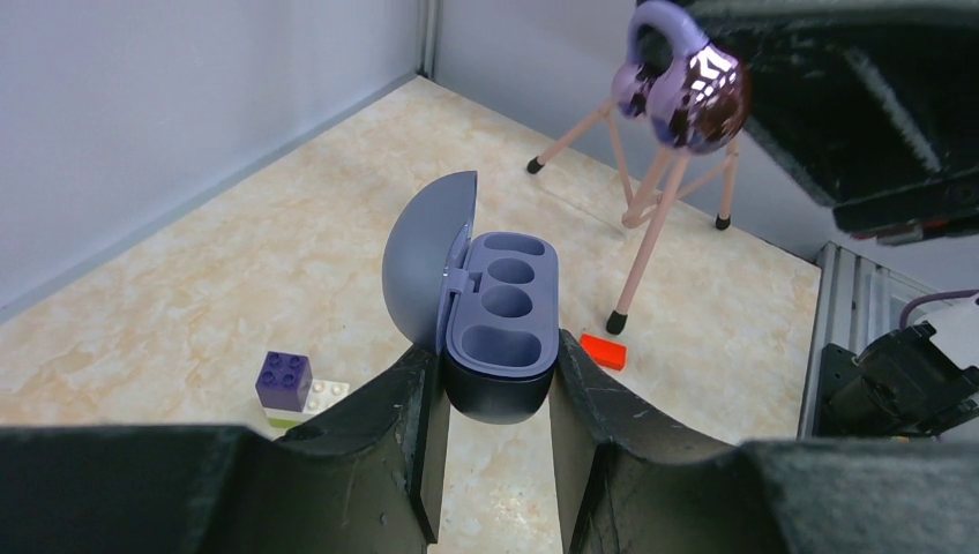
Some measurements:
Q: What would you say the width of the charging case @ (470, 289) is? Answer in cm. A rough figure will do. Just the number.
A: 6
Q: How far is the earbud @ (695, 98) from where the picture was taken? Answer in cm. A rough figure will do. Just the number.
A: 8
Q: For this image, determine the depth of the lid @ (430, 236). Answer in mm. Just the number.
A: 116
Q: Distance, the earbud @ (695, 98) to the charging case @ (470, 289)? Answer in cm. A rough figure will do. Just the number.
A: 7
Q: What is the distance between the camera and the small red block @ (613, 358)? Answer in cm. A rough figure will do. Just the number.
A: 53
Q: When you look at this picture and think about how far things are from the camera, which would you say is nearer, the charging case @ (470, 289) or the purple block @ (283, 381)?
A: charging case
